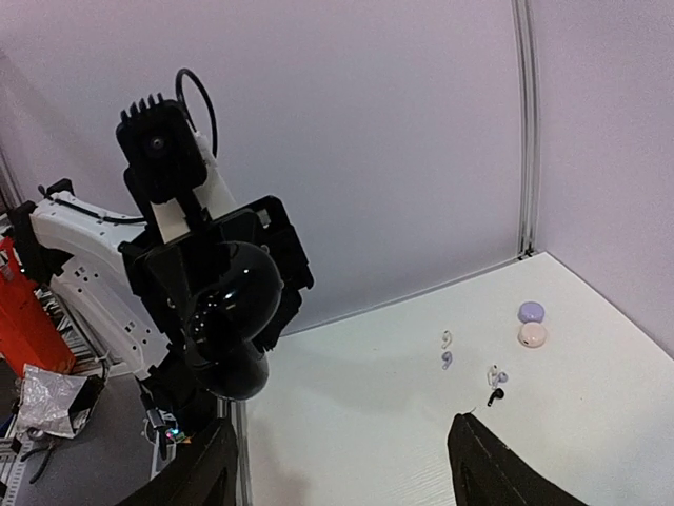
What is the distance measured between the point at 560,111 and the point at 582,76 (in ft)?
0.310

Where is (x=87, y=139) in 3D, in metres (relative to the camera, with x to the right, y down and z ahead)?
(-0.426, -0.191, 0.487)

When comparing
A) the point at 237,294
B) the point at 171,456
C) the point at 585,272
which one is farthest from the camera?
the point at 585,272

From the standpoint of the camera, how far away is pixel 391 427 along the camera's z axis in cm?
47.1

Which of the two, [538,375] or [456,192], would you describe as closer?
[538,375]

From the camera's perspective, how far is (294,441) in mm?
480

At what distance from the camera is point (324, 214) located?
659 millimetres

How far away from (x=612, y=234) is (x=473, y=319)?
312mm

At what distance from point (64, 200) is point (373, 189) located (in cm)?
50.8

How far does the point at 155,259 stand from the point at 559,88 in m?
0.706

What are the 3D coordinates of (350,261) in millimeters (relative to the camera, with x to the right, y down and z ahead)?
(23, 20, 720)

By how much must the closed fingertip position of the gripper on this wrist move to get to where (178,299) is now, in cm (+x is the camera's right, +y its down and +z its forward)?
(-7.2, -3.2, 5.5)

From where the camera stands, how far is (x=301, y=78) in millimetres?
535

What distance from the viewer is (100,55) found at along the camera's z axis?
1.410 ft

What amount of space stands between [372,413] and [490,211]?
500mm

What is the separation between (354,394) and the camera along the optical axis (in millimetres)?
536

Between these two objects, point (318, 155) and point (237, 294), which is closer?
point (237, 294)

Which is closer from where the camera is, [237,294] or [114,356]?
[237,294]

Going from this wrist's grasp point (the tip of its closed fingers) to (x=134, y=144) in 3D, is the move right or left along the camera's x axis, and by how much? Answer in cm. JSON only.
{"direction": "left", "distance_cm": 10.1}

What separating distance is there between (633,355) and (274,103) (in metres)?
0.736

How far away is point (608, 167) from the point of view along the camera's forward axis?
49.2 cm

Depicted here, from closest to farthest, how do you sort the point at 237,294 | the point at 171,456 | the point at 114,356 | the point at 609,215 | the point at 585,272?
the point at 237,294 → the point at 171,456 → the point at 609,215 → the point at 585,272 → the point at 114,356

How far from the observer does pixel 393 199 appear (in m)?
0.678

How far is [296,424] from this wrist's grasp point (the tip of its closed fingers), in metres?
0.467

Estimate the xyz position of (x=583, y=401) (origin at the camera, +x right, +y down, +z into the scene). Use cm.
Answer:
(36.4, 22.1, 41.5)

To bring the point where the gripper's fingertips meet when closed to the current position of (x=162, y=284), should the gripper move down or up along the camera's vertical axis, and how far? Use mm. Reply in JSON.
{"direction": "up", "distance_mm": 37}

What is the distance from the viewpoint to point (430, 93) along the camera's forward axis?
1.944 feet
